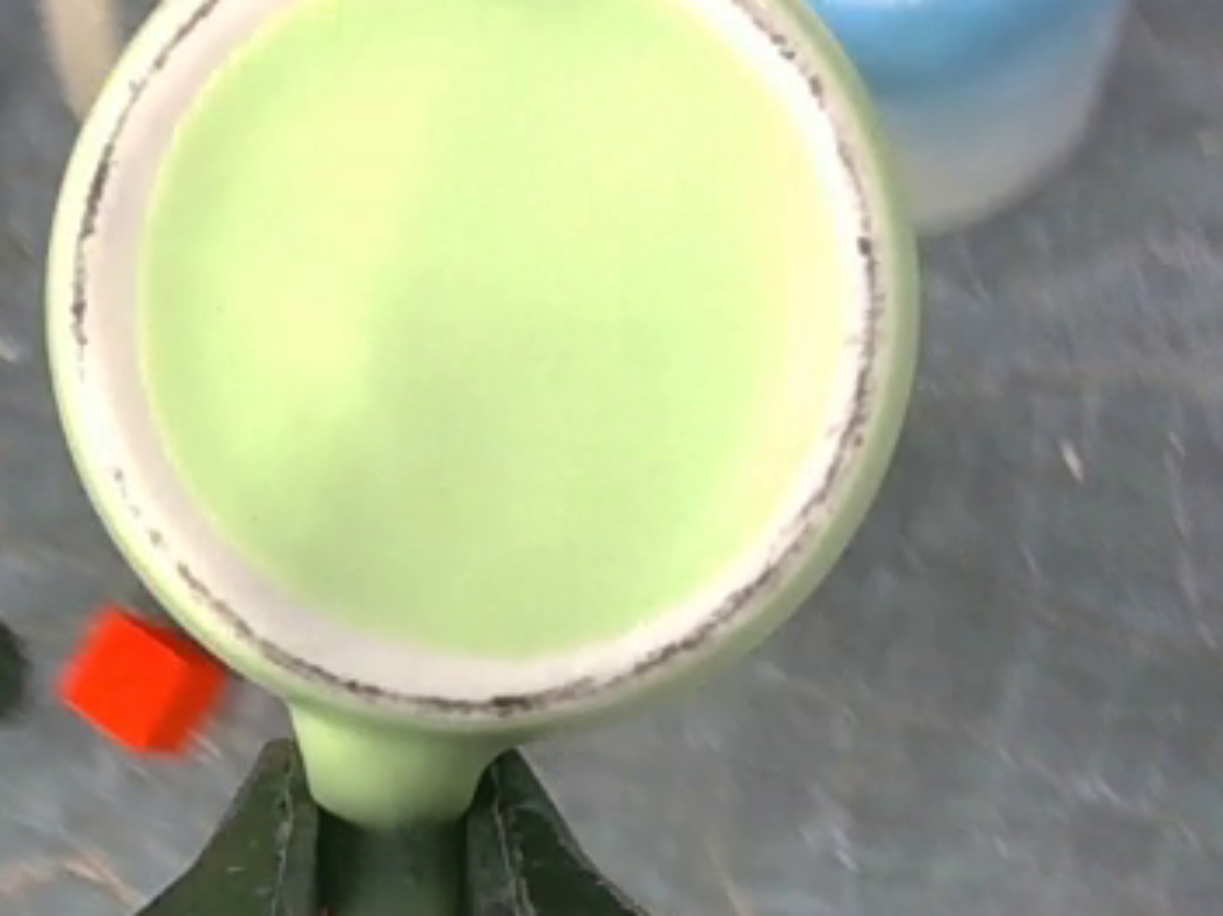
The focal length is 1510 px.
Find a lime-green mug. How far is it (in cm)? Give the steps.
Position in the image: (482, 287)
Endpoints: (104, 514), (857, 84)
Size in the image = √((857 - 104)² + (514 - 84)²) = 867 px
True size ≈ 5.7 cm
Depth = focal length · true size / size in the image = 1510 · 5.7 / 867 = 9.9 cm
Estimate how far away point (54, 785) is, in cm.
38.2
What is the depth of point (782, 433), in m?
0.100
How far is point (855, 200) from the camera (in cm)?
9.7
